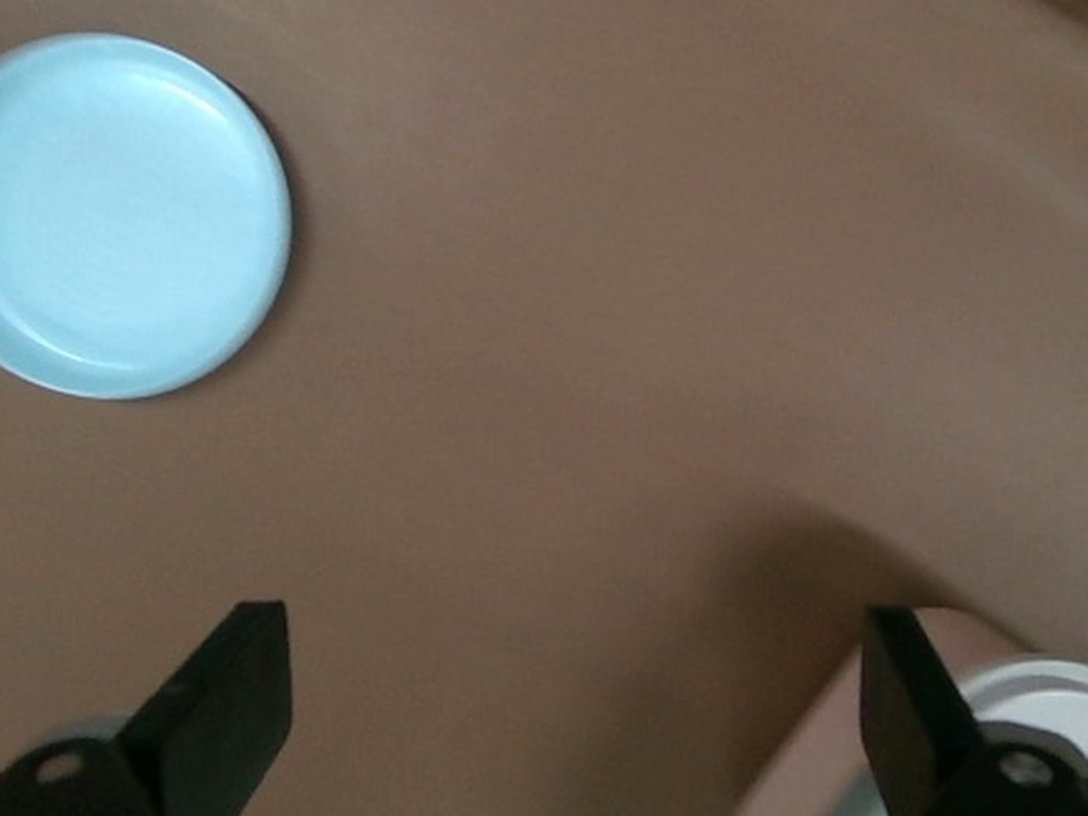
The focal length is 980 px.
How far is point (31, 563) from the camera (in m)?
0.518
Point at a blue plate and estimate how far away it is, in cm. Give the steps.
Location: (101, 192)
Edge pixels: (101, 36), (101, 397)
Size in pixels = 397 - 36 = 361 px
Physical size ~ 18.6 cm
Depth = focal length * physical size / size in pixels = 980 * 18.6 / 361 = 50.5 cm
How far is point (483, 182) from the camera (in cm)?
52.1
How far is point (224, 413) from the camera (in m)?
0.520
